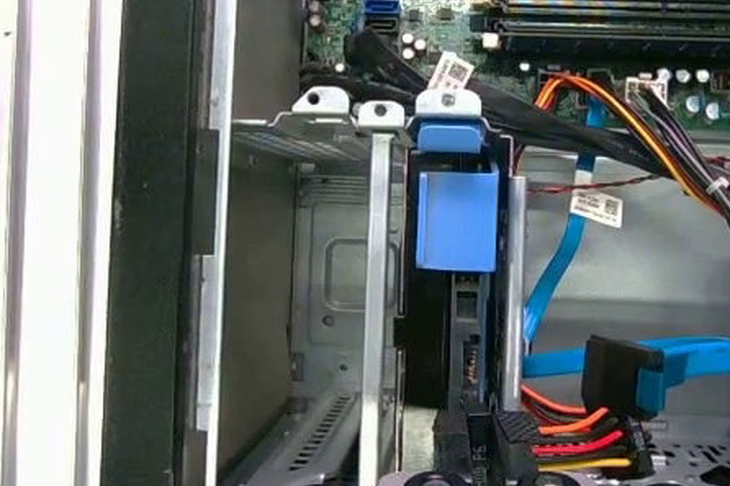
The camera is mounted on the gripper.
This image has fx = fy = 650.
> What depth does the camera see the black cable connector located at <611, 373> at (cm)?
It's about 17.3 cm away.
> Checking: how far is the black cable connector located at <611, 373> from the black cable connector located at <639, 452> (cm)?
I get 2.3 cm.
